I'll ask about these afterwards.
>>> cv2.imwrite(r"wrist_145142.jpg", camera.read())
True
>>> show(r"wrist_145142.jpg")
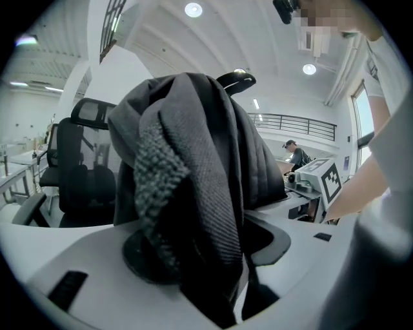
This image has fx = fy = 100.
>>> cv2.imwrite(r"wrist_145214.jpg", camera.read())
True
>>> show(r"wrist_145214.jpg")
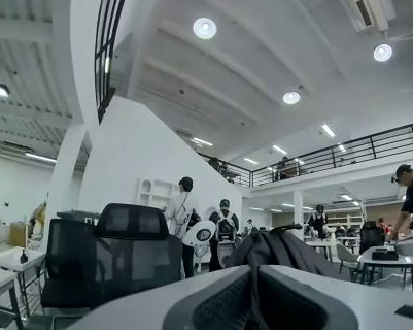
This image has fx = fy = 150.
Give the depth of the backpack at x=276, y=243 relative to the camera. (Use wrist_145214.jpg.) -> 0.26 metres
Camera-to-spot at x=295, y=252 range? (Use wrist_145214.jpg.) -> 0.24 metres
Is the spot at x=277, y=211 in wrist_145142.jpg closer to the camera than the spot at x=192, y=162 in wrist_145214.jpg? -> yes
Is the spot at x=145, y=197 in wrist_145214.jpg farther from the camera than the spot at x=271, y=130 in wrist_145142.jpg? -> no
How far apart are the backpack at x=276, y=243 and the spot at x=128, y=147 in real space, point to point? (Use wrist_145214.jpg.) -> 3.46 metres
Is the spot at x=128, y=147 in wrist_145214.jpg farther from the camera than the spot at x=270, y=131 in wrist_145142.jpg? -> no
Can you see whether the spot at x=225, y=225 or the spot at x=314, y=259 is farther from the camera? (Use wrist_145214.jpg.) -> the spot at x=225, y=225
